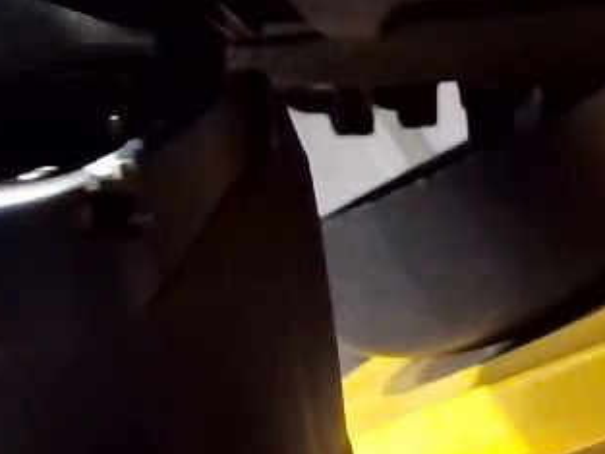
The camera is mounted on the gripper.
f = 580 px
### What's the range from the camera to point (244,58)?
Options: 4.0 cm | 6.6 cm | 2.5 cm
6.6 cm

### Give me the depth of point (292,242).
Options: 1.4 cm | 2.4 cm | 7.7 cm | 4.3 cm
7.7 cm

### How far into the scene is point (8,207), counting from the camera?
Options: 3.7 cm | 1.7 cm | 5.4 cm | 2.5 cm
5.4 cm

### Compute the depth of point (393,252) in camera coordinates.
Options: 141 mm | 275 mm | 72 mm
141 mm

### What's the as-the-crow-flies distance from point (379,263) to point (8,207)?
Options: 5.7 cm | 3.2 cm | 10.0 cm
10.0 cm

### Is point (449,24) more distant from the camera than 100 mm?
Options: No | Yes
No

